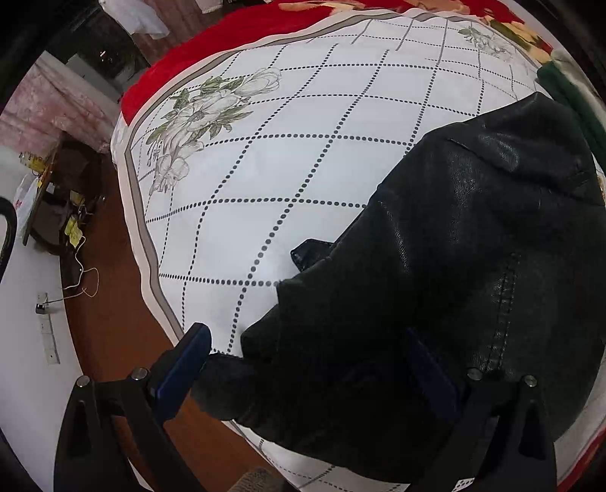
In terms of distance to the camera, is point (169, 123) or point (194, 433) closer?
point (169, 123)

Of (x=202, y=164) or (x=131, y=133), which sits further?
(x=131, y=133)

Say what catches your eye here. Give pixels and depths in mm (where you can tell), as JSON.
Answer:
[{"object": "black jacket", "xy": [435, 284]}, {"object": "brown floor", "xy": [113, 302]}, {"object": "red blanket", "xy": [211, 49]}, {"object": "trailing cord", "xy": [81, 273]}, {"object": "sheet", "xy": [303, 144], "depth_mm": 156}, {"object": "green-and-white garment", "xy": [568, 87]}]

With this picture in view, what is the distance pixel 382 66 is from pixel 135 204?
31.2 centimetres

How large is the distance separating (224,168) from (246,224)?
0.052m

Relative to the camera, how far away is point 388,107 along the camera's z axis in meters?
0.156

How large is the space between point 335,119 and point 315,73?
75mm

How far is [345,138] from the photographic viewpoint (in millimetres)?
154

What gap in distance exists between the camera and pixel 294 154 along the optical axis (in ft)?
0.509

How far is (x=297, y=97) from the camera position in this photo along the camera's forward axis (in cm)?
17.0

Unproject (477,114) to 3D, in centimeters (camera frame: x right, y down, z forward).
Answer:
(16.5, -13.4, 14.3)

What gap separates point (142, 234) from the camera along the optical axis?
0.676 ft

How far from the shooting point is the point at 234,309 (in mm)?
142

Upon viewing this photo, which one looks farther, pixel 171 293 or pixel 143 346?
pixel 143 346

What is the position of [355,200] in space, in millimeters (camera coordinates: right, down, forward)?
(33, -36, 143)

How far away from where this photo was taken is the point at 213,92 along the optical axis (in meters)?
0.190

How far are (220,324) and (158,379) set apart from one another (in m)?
0.085

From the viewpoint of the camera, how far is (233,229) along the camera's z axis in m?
0.150
